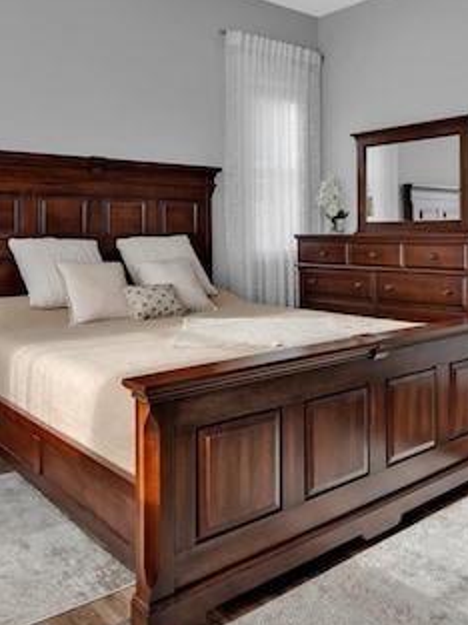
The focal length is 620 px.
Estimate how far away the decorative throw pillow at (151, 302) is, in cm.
352.3
